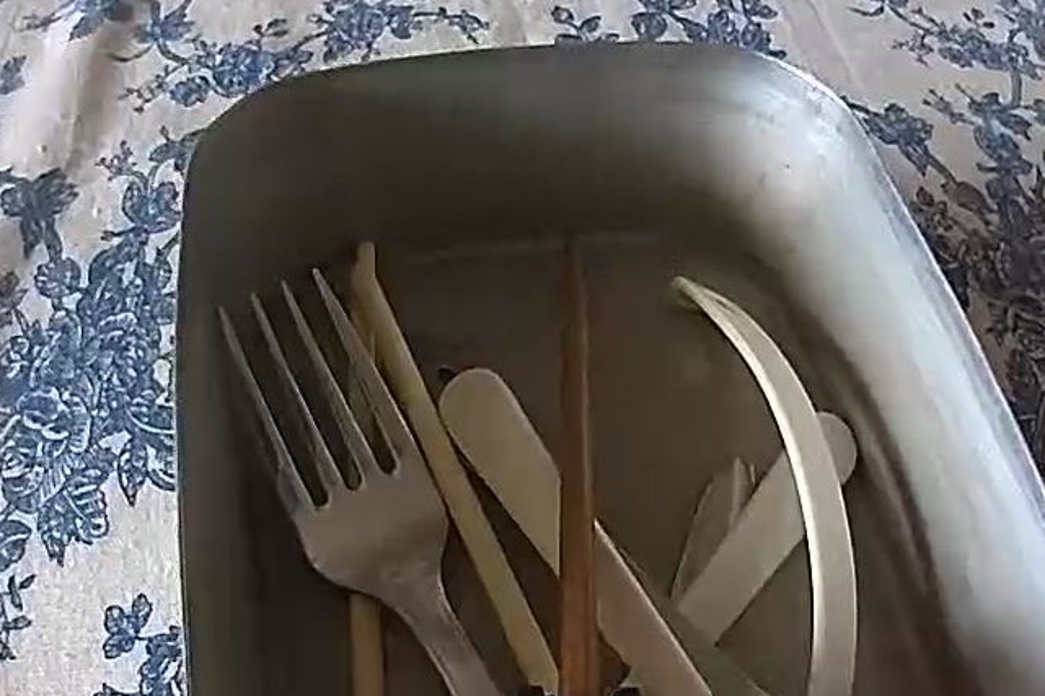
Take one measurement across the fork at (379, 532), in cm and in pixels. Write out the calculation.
Real size ≈ 2.6 cm
Edges: (311, 564), (442, 505)
Apparent size = √((442 − 311)² + (564 − 505)²) = 144 px
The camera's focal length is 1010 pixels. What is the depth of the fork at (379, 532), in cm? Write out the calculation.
Distance from the camera = focal length × real size / apparent size = 1010 × 2.6 / 144 = 18.2 cm
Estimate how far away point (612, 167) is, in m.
0.204
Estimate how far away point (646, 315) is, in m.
0.212
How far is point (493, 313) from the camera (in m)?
0.208
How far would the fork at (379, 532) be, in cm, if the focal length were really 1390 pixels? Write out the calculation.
Distance from the camera = focal length × real size / apparent size = 1390 × 2.6 / 144 = 25.1 cm
